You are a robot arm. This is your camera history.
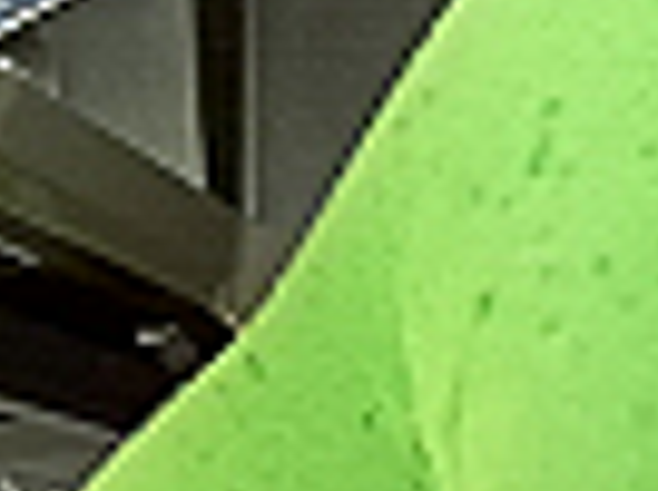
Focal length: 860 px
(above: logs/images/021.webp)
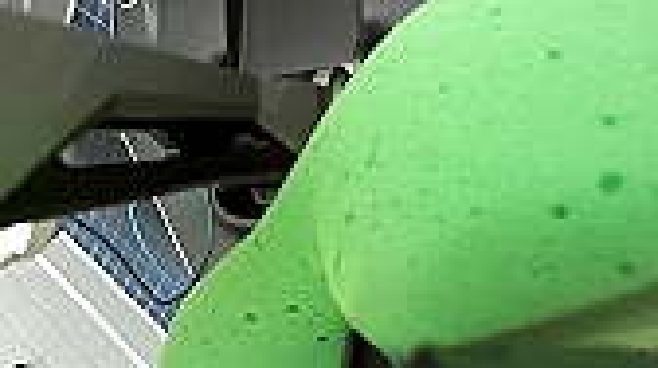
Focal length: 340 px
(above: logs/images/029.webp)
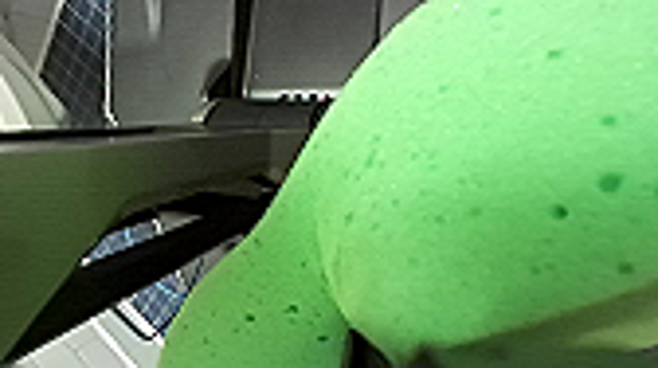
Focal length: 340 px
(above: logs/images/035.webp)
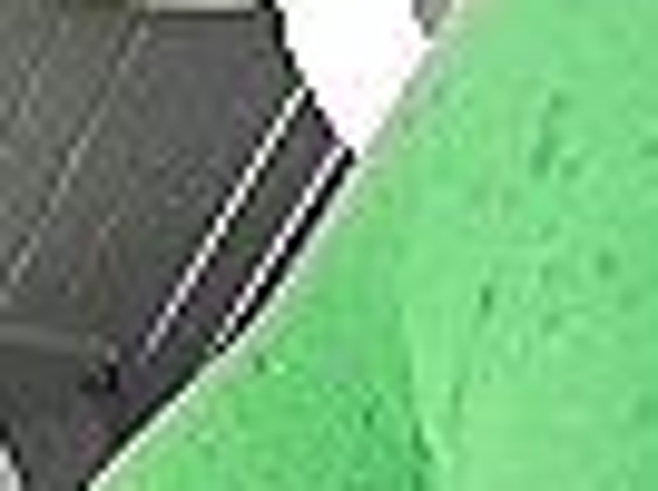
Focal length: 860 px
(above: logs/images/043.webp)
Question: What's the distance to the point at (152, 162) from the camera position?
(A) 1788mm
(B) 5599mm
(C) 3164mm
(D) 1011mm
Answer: D

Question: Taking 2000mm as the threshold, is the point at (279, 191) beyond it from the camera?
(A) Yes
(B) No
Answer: B

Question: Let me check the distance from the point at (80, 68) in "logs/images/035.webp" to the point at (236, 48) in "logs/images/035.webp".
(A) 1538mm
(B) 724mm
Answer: B

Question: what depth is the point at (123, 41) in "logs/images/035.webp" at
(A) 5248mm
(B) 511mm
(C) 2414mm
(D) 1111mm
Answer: B

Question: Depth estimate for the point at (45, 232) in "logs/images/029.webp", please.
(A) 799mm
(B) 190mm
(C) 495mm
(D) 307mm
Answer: C

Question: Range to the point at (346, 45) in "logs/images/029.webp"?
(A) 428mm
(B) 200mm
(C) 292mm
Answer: A

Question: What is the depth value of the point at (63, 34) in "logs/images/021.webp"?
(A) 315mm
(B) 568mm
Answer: B

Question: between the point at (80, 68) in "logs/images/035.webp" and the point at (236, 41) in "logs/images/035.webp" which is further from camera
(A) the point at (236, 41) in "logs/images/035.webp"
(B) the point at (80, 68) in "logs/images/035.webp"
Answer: B

